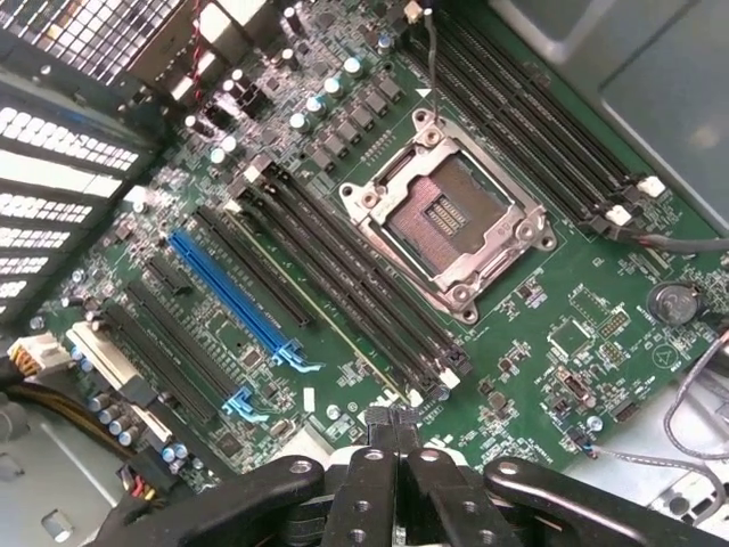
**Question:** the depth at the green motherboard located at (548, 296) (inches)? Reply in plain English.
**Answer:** Roughly 9.4 inches.

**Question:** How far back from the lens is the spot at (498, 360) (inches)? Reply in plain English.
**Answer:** 9.6 inches.

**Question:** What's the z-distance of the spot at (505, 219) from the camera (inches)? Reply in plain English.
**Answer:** I'd say 9.2 inches.

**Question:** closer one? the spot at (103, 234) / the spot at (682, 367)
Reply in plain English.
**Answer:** The spot at (682, 367) is the nearer one.

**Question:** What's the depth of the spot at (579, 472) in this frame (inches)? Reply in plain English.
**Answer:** The depth is 10.2 inches.

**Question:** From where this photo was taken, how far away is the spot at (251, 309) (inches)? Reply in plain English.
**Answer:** Roughly 10.0 inches from the viewpoint.

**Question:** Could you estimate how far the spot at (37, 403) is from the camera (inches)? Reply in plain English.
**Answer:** It's about 10.0 inches away.

